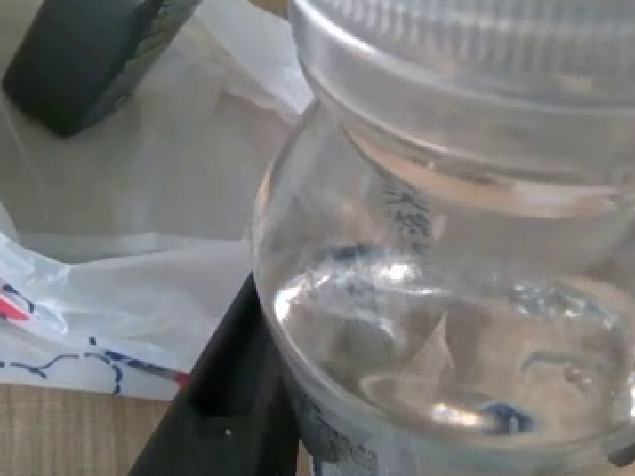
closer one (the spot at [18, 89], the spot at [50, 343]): the spot at [50, 343]
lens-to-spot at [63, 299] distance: 213mm
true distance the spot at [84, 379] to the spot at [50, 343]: 23mm
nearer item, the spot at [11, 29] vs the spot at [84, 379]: the spot at [84, 379]
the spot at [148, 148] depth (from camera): 323mm
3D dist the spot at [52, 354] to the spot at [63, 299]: 27mm
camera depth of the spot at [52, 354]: 226mm
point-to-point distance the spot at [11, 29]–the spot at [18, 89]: 41mm
